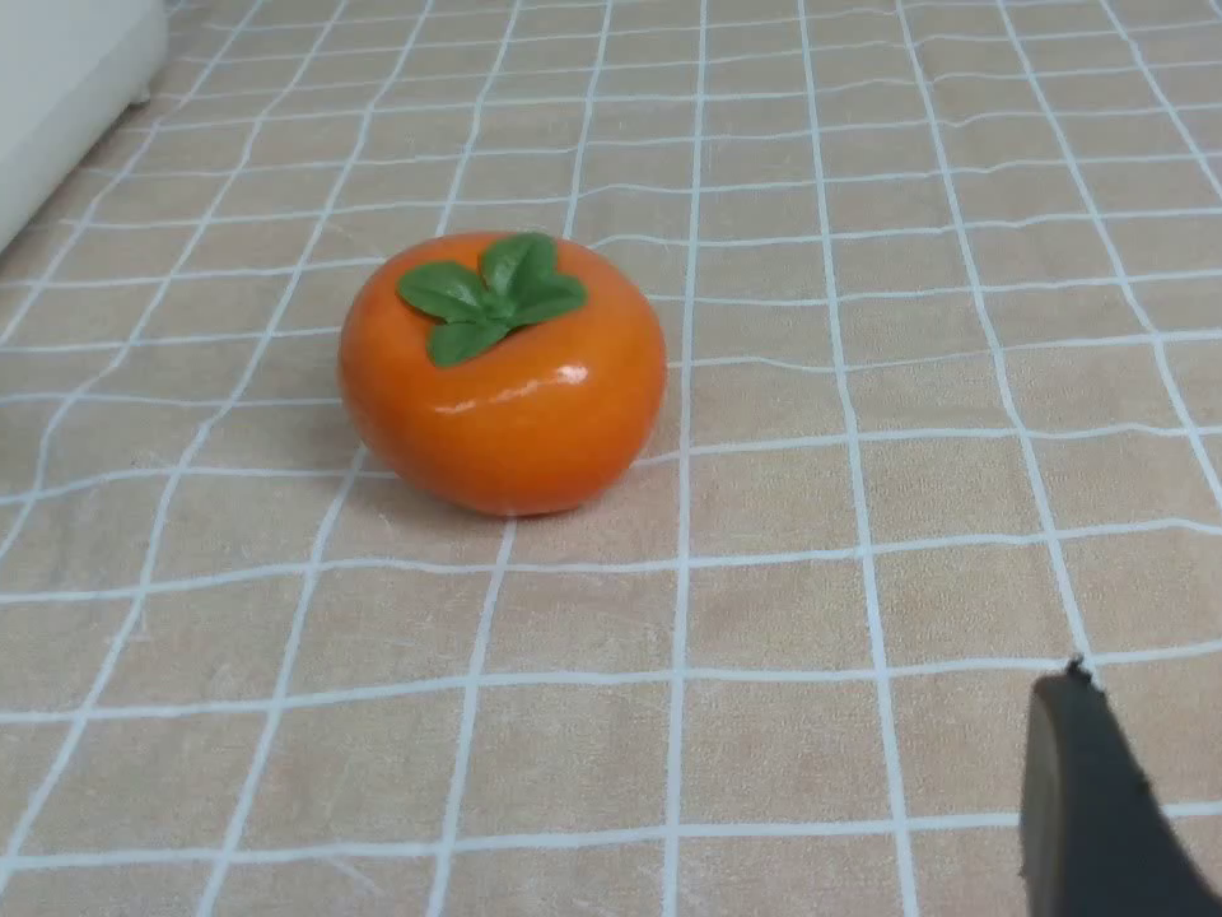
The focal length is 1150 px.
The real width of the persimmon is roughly 83 mm.
